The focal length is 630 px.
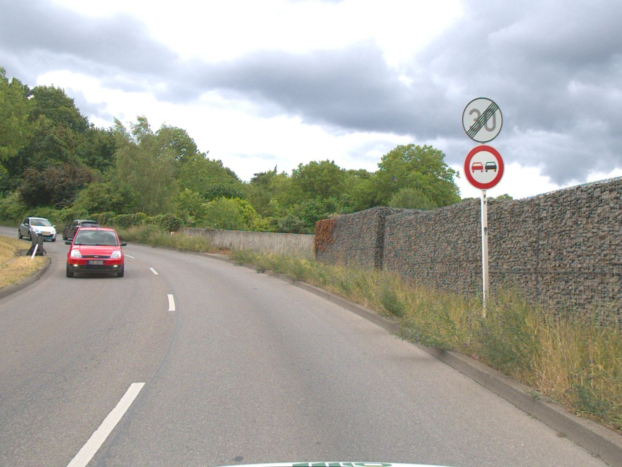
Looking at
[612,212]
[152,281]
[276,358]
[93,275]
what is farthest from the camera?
[93,275]

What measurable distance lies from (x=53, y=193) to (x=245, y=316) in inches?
2154

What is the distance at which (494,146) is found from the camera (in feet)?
28.0

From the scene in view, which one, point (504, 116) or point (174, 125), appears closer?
point (504, 116)

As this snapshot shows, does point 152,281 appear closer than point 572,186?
No

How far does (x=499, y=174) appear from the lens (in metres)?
8.54

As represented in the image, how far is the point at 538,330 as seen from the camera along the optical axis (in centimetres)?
668

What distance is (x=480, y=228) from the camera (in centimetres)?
1059

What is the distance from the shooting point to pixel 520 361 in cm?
635

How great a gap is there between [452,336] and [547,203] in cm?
246

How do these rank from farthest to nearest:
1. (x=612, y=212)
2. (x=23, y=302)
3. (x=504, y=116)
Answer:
(x=23, y=302) > (x=504, y=116) > (x=612, y=212)

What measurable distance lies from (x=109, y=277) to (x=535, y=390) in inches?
635

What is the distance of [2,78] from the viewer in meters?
32.3

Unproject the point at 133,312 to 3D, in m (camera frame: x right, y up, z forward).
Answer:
(-3.39, -1.44, 12.00)

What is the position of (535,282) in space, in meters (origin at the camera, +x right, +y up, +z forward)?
(3.12, -0.64, 8.74)

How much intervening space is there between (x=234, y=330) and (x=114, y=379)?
10.7 ft

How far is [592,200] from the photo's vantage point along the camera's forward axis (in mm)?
7501

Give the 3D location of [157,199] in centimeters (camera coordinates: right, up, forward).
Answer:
(-1457, 305, 5944)

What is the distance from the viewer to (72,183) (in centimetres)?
6073

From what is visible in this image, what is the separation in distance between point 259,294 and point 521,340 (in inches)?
382

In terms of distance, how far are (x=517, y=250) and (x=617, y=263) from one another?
2.26 metres

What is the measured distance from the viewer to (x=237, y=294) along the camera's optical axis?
49.8 feet

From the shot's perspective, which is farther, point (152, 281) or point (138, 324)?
point (152, 281)
